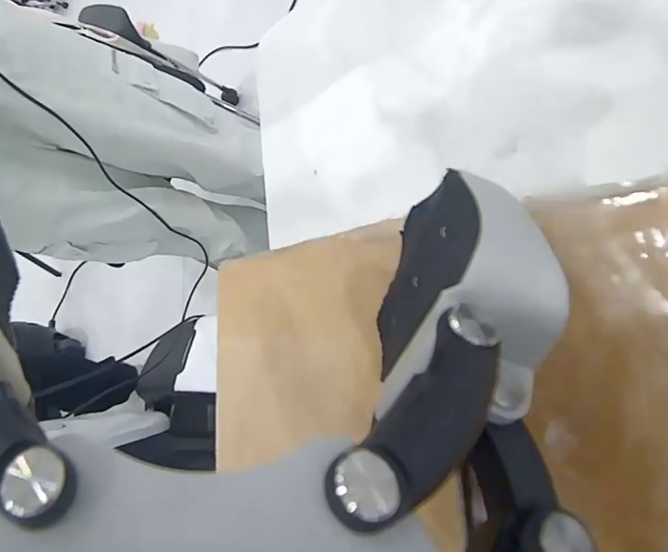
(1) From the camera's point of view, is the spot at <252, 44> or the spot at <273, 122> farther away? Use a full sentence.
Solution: Of the spot at <273, 122> and the spot at <252, 44>, the one sitting further away is the spot at <252, 44>.
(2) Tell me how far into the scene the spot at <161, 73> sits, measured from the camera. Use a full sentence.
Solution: The z-distance from the camera to the spot at <161, 73> is 0.62 m.
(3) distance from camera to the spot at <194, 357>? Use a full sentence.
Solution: The camera sees the spot at <194, 357> at a depth of 0.87 m.
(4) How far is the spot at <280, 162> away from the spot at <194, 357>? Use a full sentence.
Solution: The vector from the spot at <280, 162> to the spot at <194, 357> has a length of 0.56 m.
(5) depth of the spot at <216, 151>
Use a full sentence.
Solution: Along the camera's viewing axis, the spot at <216, 151> is 0.68 m out.
